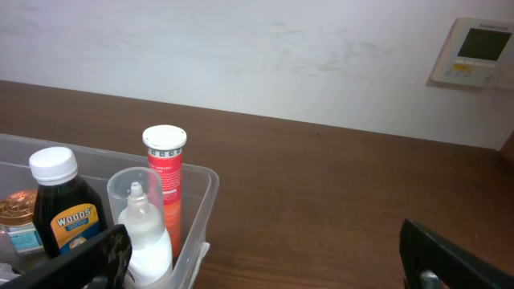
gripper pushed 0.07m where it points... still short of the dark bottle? Yes.
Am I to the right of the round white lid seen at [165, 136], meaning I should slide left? Yes.
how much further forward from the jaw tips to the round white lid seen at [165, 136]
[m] 0.124
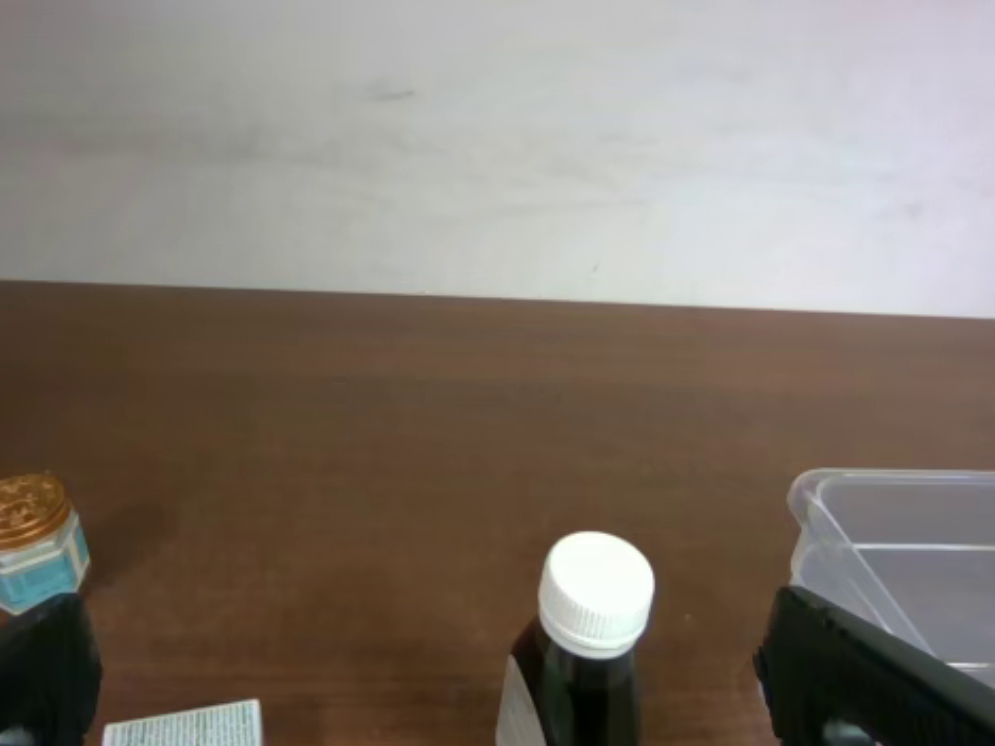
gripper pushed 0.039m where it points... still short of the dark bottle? Yes.
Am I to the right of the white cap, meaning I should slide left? No.
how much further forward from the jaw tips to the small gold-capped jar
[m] 0.153
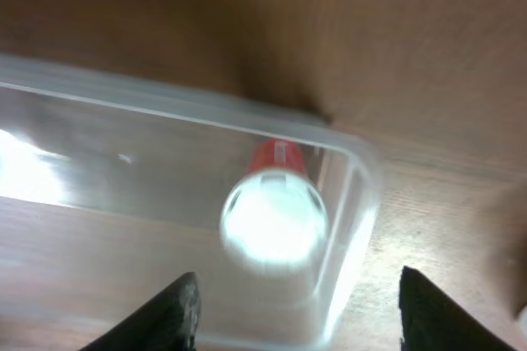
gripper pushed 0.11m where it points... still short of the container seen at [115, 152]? Yes.
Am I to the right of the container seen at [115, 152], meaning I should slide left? Yes.
